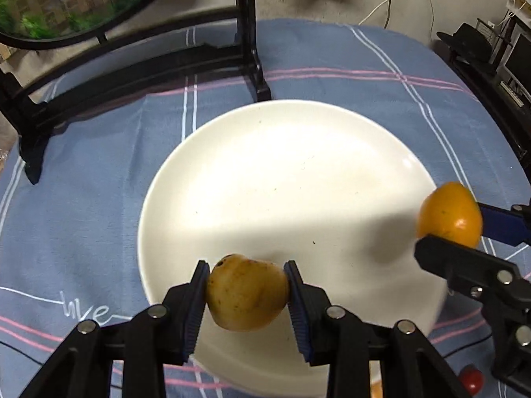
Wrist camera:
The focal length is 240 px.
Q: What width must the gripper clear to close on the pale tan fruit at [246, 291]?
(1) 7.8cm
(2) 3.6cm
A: 2
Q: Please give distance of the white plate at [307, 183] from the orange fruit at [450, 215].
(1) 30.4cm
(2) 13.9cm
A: 2
